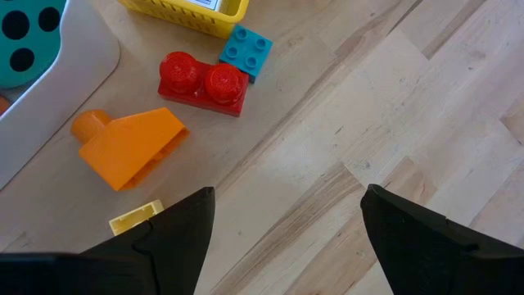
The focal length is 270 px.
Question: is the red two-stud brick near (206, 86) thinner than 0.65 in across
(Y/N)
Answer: N.

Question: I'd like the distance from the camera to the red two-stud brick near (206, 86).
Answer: About 18.2 cm.

